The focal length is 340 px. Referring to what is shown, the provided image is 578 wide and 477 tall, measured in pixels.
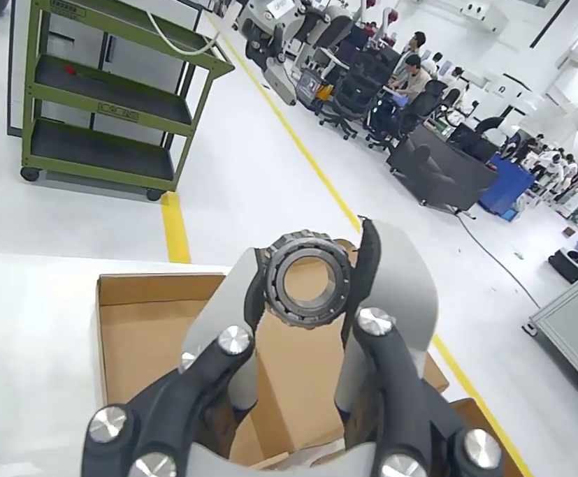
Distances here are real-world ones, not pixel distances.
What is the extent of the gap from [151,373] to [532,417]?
2.20 metres

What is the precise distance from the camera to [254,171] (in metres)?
2.37

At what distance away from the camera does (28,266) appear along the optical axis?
0.54m

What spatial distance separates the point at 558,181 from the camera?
4647 millimetres

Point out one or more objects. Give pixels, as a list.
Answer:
- bearing (307, 283)

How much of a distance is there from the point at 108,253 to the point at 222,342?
146.2 cm

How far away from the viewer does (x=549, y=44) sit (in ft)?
16.35

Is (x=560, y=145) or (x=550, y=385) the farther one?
(x=560, y=145)

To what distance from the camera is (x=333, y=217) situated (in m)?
2.39

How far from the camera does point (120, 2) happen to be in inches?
53.44

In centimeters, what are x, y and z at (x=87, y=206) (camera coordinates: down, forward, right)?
(-14.1, 148.9, -90.3)

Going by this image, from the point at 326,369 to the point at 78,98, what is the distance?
4.526 feet

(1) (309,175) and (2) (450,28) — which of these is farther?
(2) (450,28)

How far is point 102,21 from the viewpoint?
1125 mm

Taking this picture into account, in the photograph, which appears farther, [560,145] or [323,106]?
[560,145]

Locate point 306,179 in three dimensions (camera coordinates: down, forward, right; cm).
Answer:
(-45.2, 263.2, 12.0)

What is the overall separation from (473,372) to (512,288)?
155.5 centimetres

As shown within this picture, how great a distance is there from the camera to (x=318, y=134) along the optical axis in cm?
355.7
